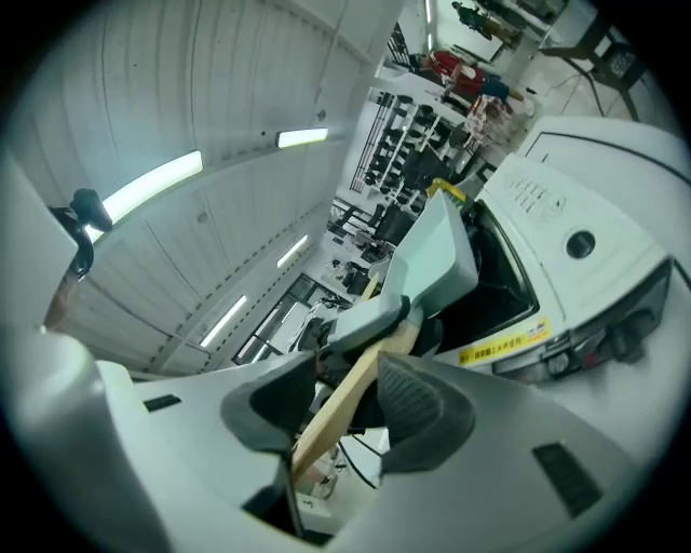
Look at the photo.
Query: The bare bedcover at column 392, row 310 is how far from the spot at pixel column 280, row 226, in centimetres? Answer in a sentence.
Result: The camera can't see the bare bedcover from here.
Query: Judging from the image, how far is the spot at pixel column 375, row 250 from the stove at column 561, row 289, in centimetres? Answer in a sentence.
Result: There isn't a stove in this view.
Query: The spot at pixel column 322, row 233 further away than the spot at pixel column 409, row 127?
Result: Yes
Query: Compare the spot at pixel column 407, row 173 with the handle at column 339, row 416: which one is closer to the camera? Tell me briefly.
Result: Going with the handle at column 339, row 416.
